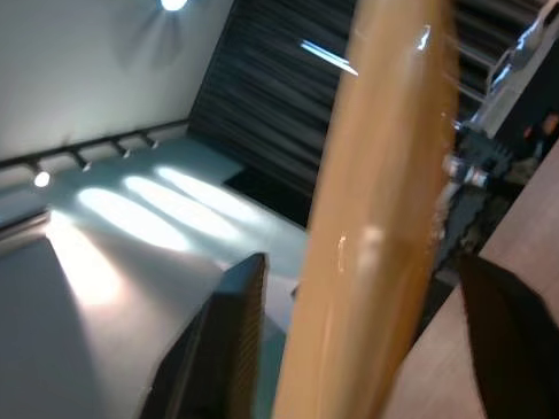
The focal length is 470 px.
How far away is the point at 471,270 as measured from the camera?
0.096 metres

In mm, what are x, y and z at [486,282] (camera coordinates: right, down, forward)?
(40, 14, 89)

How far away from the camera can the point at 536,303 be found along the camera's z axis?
0.082m

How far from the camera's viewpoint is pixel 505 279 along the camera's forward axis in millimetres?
88

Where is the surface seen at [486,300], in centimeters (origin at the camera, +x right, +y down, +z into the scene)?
(4.0, 1.8, 8.9)

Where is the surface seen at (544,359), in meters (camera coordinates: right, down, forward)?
(0.042, 0.024, 0.072)

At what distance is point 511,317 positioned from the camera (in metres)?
0.079

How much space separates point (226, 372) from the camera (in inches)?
2.88

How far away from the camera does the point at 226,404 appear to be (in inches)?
2.78

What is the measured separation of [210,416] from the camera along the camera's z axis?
0.068 metres

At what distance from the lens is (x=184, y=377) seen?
7.2 centimetres

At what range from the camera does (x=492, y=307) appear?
0.086 m
